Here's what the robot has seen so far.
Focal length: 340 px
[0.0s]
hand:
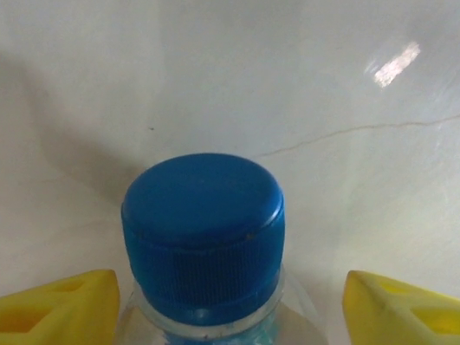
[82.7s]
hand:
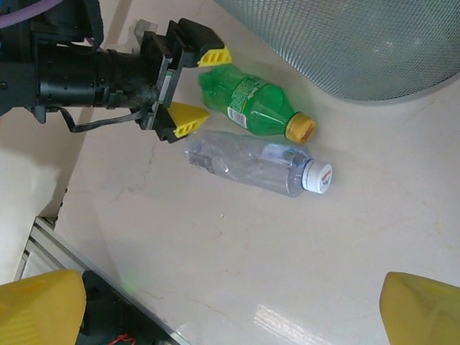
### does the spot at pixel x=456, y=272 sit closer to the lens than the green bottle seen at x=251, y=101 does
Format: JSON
{"result": true}

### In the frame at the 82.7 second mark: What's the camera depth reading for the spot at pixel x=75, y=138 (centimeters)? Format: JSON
{"result_cm": 68.0}

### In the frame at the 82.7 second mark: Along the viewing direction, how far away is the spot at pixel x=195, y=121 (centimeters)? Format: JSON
{"result_cm": 41.9}

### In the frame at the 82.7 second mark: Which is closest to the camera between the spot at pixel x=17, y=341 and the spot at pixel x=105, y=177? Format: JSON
{"result": "spot at pixel x=17, y=341"}

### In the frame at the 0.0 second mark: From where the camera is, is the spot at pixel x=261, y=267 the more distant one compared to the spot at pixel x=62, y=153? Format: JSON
{"result": false}

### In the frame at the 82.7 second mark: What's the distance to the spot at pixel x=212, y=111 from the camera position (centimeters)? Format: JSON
{"result_cm": 47.5}

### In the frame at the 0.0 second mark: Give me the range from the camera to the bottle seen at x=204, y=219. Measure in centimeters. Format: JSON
{"result_cm": 5.7}

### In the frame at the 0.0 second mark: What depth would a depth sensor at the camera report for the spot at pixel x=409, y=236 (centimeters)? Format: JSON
{"result_cm": 10.3}

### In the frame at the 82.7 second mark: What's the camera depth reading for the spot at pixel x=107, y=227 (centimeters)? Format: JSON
{"result_cm": 55.9}

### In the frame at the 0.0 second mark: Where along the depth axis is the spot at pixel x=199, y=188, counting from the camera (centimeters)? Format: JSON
{"result_cm": 6.3}

